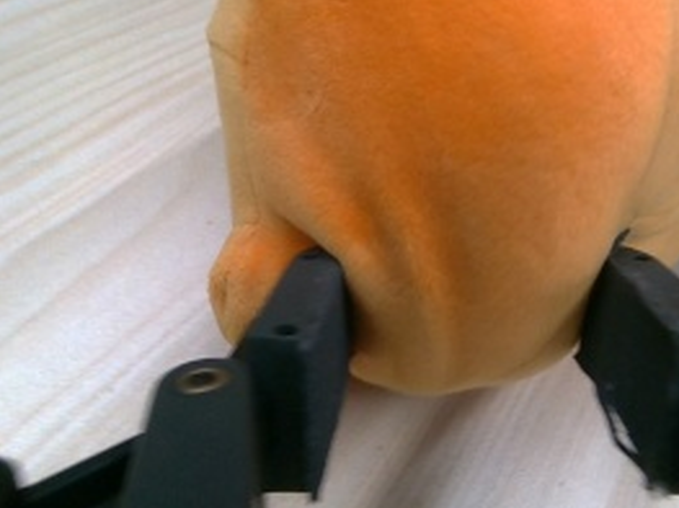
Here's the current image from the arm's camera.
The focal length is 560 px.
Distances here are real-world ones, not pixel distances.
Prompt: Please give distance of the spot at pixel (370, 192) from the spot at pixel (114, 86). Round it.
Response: 16 centimetres

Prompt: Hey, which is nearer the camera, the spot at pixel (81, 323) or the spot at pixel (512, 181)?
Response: the spot at pixel (512, 181)

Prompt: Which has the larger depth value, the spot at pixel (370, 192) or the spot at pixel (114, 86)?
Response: the spot at pixel (114, 86)

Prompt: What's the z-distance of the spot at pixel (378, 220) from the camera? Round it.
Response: 8 centimetres

